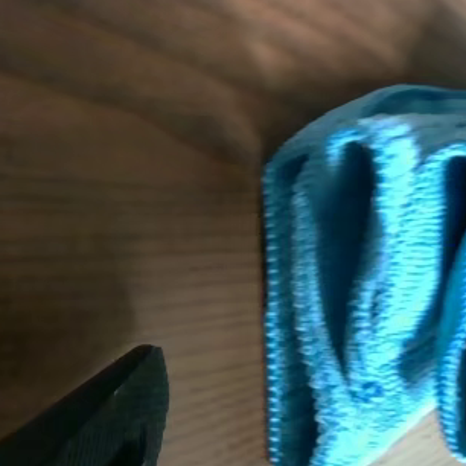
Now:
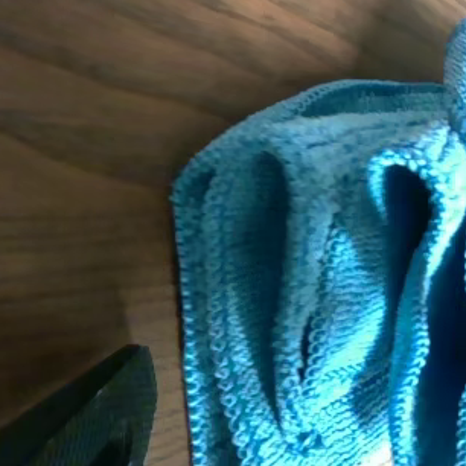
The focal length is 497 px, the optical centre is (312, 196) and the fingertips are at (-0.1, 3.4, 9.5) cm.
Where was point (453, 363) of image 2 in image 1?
out of view
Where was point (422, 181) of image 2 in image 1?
out of view
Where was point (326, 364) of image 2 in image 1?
[389, 325]
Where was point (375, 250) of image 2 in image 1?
[435, 229]
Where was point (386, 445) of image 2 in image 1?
[431, 403]
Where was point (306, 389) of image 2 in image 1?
[373, 344]
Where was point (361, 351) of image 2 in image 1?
[413, 319]
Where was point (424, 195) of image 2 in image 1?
out of view
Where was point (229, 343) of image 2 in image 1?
[308, 302]
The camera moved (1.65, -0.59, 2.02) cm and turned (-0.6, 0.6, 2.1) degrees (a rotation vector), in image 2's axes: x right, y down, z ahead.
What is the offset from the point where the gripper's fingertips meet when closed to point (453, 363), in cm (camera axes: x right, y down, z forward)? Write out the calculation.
Match in image 1: out of view, so can't triangulate
Depth ≈ 11.3 cm
Right of the camera = (x - centre x) * depth / focal length = (453 - 312) * 11.3 / 497 = 3.2 cm
Down from the camera = (y - centre y) * depth / focal length = (363 - 196) * 11.3 / 497 = 3.8 cm
From the fingertips = (right, down, depth) - fingertips = (3.2, 3.8, 11.3) - (-0.1, 3.4, 9.5) = (3.3, 0.4, 1.8) cm
Would closing now pinch that exact spot? maybe
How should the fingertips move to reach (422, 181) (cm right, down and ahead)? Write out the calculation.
Match in image 1: out of view, so can't triangulate
Depth ≈ 10.3 cm
Right of the camera = (x - centre x) * depth / focal length = (422 - 312) * 10.3 / 497 = 2.3 cm
Down from the camera = (y - centre y) * depth / focal length = (181 - 196) * 10.3 / 497 = -0.3 cm
From the fingertips = (right, down, depth) - fingertips = (2.3, -0.3, 10.3) - (-0.1, 3.4, 9.5) = (2.4, -3.7, 0.8) cm
Would closing now pinch that exact spot? no
